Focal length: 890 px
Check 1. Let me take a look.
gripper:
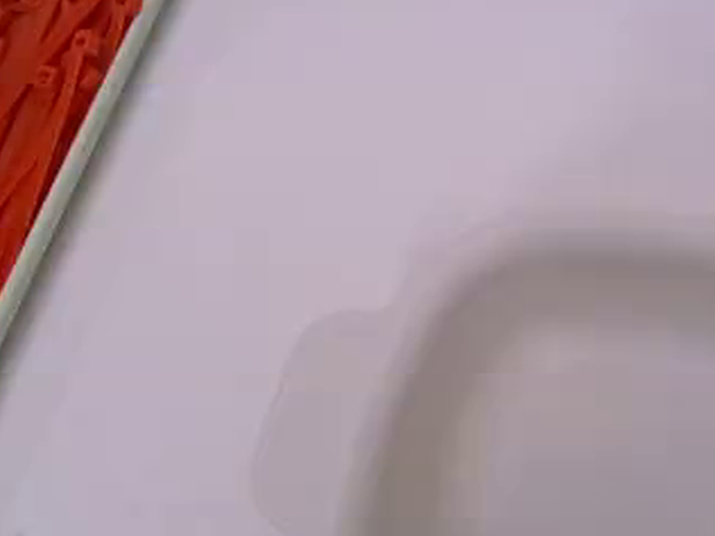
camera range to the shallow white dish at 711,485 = 23.0 centimetres
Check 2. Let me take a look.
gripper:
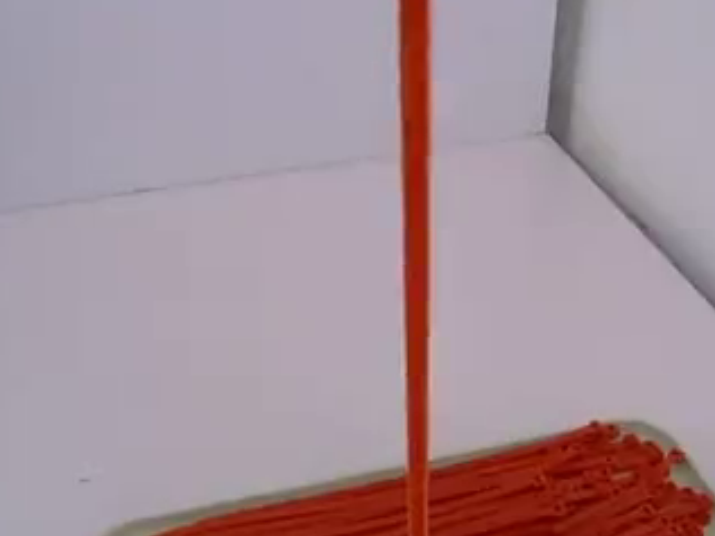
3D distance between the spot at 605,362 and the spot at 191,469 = 30.8 centimetres
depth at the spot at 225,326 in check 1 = 28.3 centimetres
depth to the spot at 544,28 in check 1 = 30.2 centimetres
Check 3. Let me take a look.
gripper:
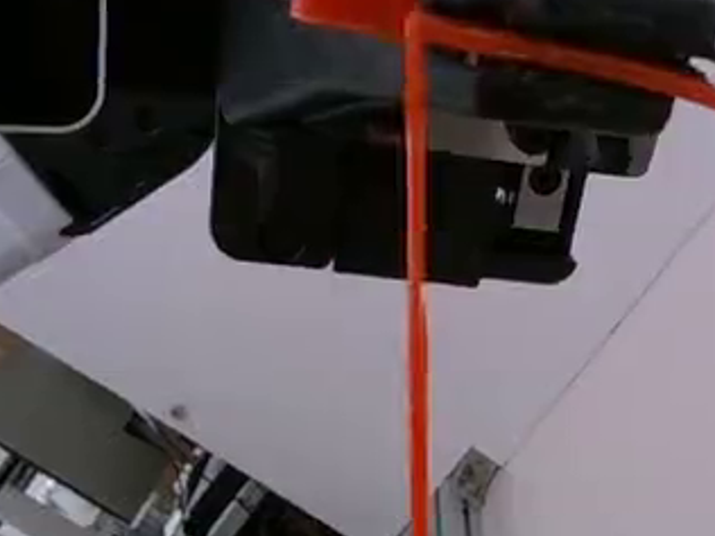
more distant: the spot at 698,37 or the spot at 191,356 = The spot at 191,356
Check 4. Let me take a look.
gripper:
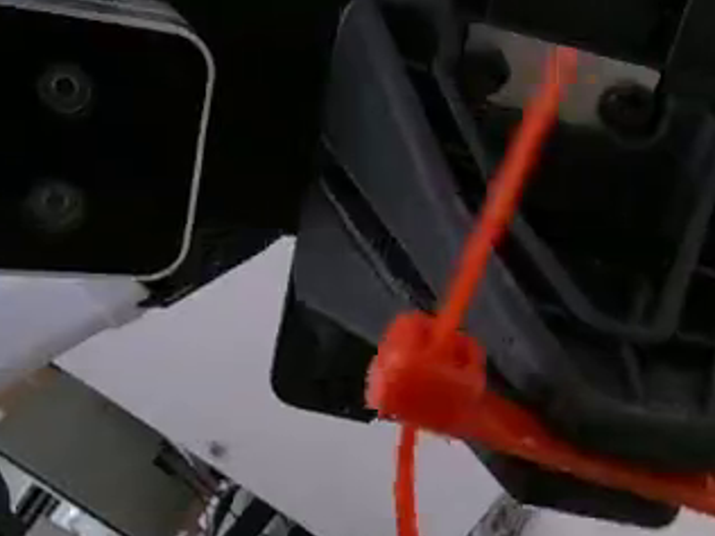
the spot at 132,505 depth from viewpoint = 189.7 centimetres
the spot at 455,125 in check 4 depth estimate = 10.8 centimetres
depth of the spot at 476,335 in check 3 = 84.2 centimetres
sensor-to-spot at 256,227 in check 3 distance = 14.5 centimetres
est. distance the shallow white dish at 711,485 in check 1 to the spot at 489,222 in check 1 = 10.2 centimetres
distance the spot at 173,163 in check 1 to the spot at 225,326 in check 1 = 6.5 centimetres
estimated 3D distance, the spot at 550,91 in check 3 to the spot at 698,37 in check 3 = 1.1 centimetres
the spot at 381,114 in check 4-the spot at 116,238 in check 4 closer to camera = The spot at 381,114 in check 4
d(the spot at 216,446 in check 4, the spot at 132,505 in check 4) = 110.2 centimetres
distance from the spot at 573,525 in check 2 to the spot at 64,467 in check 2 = 32.7 centimetres
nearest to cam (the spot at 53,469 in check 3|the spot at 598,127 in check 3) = The spot at 598,127 in check 3
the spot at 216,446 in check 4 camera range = 90.0 centimetres
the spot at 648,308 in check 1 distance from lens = 24.3 centimetres
